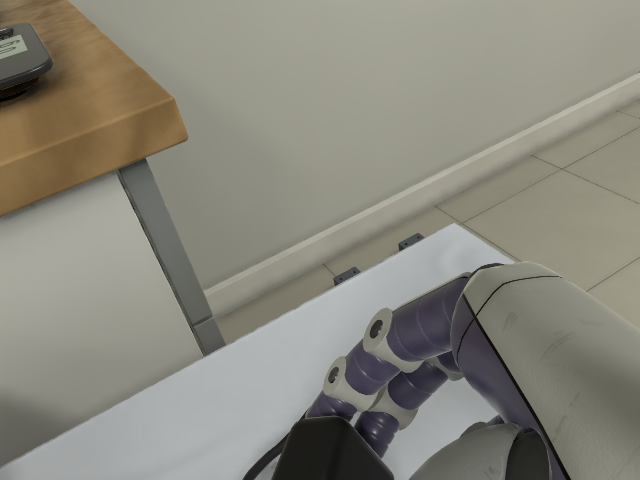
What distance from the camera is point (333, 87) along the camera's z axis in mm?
1355

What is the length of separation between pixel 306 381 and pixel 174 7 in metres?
0.98

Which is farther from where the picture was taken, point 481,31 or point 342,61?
point 481,31

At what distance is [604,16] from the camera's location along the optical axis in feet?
5.63

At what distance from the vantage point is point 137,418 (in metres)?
0.32

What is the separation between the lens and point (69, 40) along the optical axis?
1.555 feet

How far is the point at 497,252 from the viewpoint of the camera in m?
0.37

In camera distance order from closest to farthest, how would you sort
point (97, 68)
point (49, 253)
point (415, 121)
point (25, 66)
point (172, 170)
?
point (49, 253), point (25, 66), point (97, 68), point (172, 170), point (415, 121)

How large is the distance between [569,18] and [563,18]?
2.7 centimetres

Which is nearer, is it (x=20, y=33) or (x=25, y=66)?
(x=25, y=66)

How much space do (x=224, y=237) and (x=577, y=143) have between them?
1.21 metres

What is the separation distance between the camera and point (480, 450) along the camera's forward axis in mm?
94

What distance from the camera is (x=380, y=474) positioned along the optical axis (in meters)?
0.18

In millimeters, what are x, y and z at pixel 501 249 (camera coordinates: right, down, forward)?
(491, 26, 1503)

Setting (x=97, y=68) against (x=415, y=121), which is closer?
(x=97, y=68)

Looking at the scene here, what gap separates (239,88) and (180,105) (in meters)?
0.14

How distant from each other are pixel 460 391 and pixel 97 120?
25.1 cm

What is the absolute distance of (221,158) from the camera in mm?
1295

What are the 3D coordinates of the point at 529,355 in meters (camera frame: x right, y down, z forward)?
(0.038, 0.021, 0.102)

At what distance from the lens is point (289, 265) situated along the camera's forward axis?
1.53 m

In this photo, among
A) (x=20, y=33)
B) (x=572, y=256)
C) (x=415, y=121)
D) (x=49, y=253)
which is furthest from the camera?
(x=415, y=121)

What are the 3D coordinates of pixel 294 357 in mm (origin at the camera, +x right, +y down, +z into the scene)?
(-15, 71, 336)

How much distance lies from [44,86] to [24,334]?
6.66 inches
